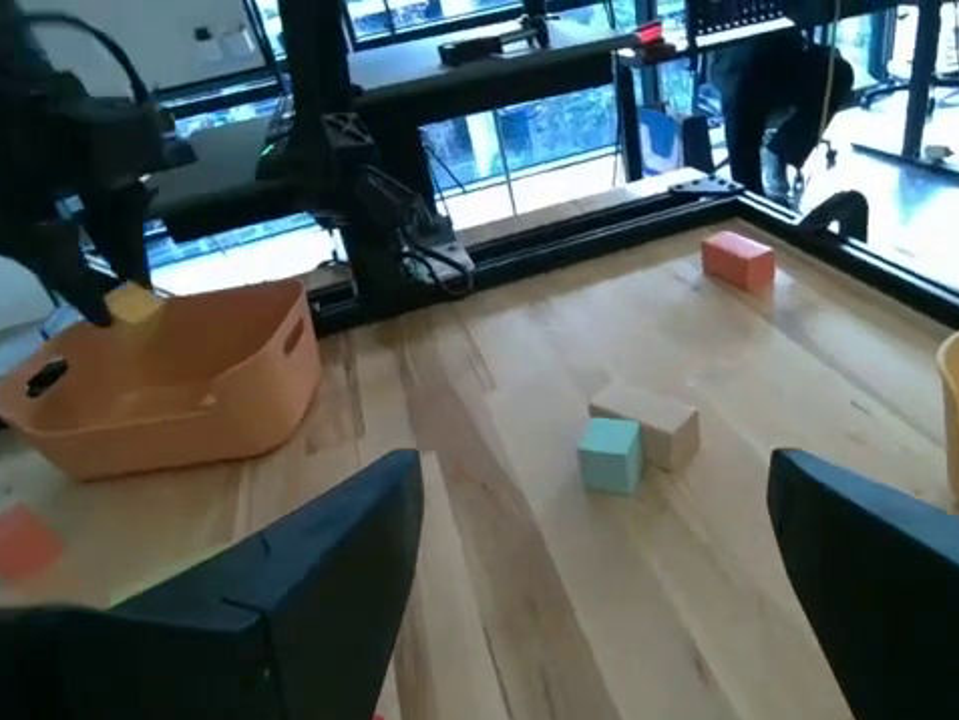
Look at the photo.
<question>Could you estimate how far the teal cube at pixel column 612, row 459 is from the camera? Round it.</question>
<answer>36cm.</answer>
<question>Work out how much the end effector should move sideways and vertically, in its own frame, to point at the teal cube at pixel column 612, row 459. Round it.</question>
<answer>Right by 3cm, then down by 12cm.</answer>
